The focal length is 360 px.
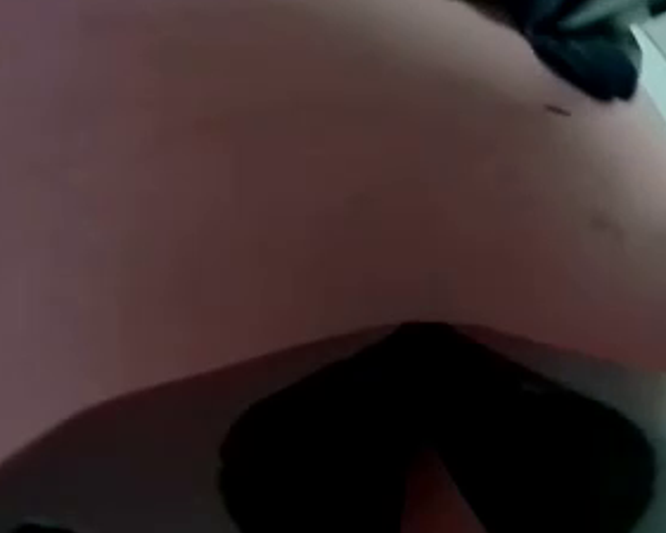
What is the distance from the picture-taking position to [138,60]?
119 mm

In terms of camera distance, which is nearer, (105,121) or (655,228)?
(105,121)

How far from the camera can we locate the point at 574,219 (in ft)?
0.458

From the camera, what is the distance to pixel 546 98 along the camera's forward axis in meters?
0.156

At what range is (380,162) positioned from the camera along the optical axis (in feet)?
0.422

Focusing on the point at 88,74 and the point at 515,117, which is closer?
the point at 88,74

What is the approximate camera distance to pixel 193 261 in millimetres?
110

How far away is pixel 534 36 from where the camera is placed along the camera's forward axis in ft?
0.529

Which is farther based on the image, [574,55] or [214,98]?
[574,55]

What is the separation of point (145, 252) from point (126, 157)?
0.033 m

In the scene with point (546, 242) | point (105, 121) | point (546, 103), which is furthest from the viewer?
point (546, 103)

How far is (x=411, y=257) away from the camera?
12.3cm

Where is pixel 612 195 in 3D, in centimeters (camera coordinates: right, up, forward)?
(14.3, 2.9, 14.8)

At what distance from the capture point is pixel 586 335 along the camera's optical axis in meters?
0.127

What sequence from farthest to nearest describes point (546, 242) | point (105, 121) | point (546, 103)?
point (546, 103)
point (546, 242)
point (105, 121)

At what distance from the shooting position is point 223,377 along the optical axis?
0.402ft

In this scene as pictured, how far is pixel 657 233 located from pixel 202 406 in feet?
0.741

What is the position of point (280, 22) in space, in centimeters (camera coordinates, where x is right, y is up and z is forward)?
(-2.8, 10.3, 13.4)

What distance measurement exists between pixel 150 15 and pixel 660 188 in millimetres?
286

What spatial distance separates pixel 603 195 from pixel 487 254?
8.4cm

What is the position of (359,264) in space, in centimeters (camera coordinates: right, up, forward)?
(0.8, 0.1, 11.9)

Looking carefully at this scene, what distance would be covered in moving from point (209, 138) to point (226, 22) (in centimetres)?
5.8
